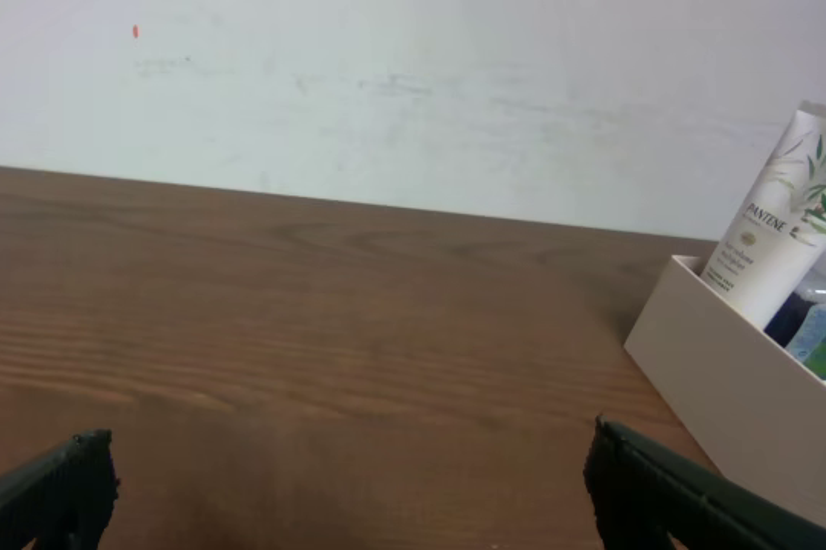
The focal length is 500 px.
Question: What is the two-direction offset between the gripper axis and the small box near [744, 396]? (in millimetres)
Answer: 249 millimetres to the right, then 128 millimetres down

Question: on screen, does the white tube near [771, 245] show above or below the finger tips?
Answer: above

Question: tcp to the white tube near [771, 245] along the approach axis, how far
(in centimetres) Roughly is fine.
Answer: about 22 centimetres

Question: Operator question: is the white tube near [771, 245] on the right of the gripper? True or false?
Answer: true

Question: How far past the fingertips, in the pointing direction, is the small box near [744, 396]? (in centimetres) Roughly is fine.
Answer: about 17 centimetres

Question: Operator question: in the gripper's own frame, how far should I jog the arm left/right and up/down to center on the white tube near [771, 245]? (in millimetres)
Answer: 272 millimetres to the right, then 47 millimetres down

